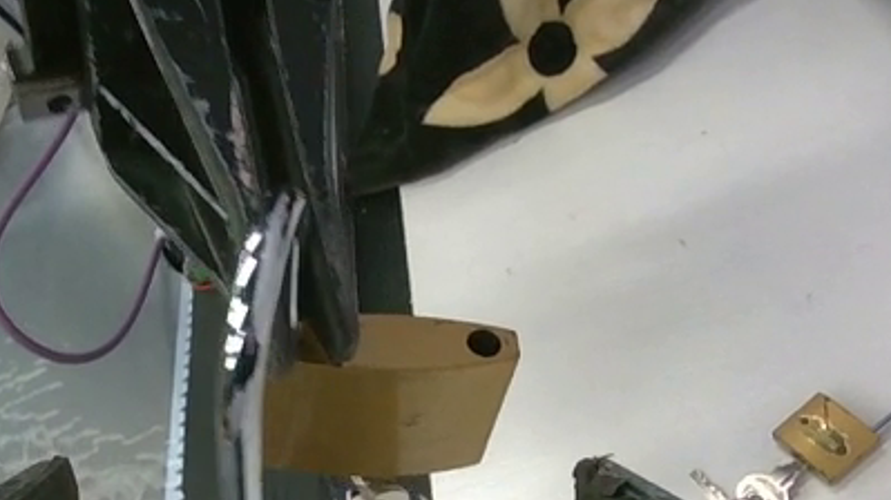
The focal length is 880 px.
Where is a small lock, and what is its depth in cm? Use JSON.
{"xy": [822, 436], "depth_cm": 34.7}
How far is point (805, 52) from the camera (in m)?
0.445
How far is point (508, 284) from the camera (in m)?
0.477
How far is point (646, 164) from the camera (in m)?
0.465
